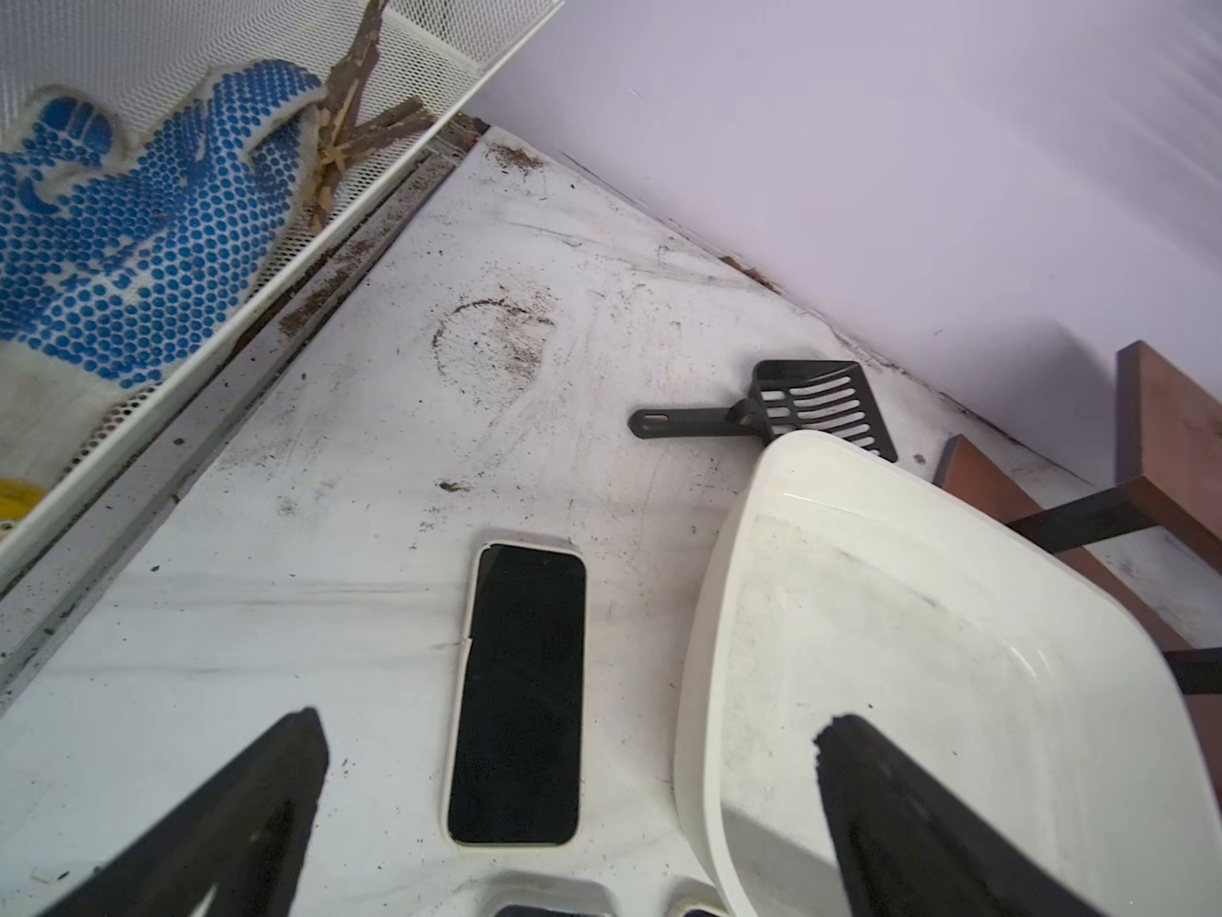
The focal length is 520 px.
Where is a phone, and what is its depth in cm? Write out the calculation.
Pixel: (511, 804)
Edge pixels: (458, 691), (582, 695)
Apparent size = sqrt((582 - 458)^2 + (695 - 691)^2) = 124 px
Real size ≈ 7.1 cm
Depth = focal length * real size / apparent size = 520 * 7.1 / 124 = 29.8 cm
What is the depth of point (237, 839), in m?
0.07
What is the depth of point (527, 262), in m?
0.45
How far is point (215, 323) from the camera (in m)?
0.18
